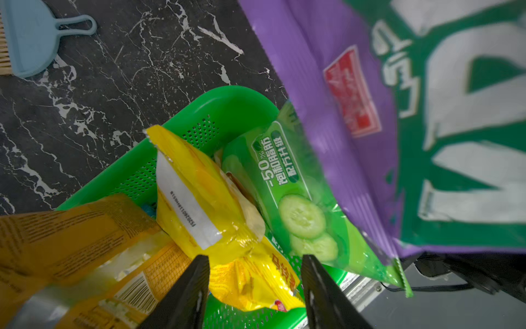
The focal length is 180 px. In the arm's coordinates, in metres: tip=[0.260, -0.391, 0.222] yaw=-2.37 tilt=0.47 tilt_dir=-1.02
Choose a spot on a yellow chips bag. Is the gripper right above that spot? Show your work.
Yellow chips bag: pixel (214, 224)
Spot straight below the gripper: (253, 244)
Error right in the image ≈ -0.024 m
Error up in the image ≈ 0.014 m
Image right, in the arm's axes = (cos(yaw), sin(yaw)) = (cos(-2.37), sin(-2.37)) = (-0.717, -0.697)
Image up, in the arm's axes = (-sin(yaw), cos(yaw)) = (0.697, -0.717)
Move = error right × image right + error up × image up = -0.024 × (-0.717, -0.697) + 0.014 × (0.697, -0.717) = (0.027, 0.007) m
Target = tip + move = (0.260, -0.391) + (0.027, 0.007) = (0.287, -0.384) m
Distance to move = √(0.027² + 0.007²) = 0.028 m
Lined up (within 0.02 m)? 0.028 ≥ 0.02, so no
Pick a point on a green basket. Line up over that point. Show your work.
Green basket: pixel (229, 110)
Spot straight below the gripper: (253, 244)
Error right in the image ≈ -0.020 m
Error up in the image ≈ 0.106 m
Image right, in the arm's axes = (cos(yaw), sin(yaw)) = (cos(-2.37), sin(-2.37)) = (-0.717, -0.697)
Image up, in the arm's axes = (-sin(yaw), cos(yaw)) = (0.697, -0.717)
Move = error right × image right + error up × image up = -0.020 × (-0.717, -0.697) + 0.106 × (0.697, -0.717) = (0.088, -0.062) m
Target = tip + move = (0.260, -0.391) + (0.088, -0.062) = (0.348, -0.453) m
Distance to move = √(0.088² + (-0.062)²) = 0.108 m
Lined up already (within 0.02 m)? 0.108 ≥ 0.02, so no
